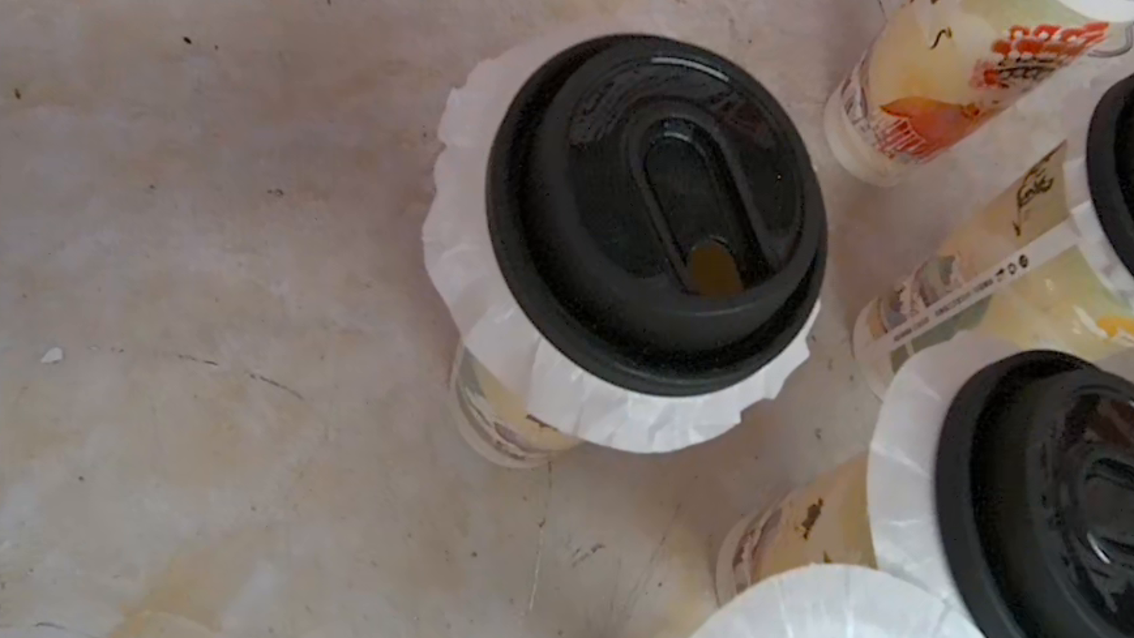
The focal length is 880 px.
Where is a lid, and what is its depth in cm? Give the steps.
Pixel: (658, 222)
Opposite edges: (656, 37), (656, 394)
Size in the image = 394 - 37 = 357 px
Actual size ≈ 8.2 cm
Depth = focal length × actual size / size in the image = 880 × 8.2 / 357 = 20.2 cm
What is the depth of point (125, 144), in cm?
35.3
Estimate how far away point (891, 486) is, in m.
0.227
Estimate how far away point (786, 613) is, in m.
0.199
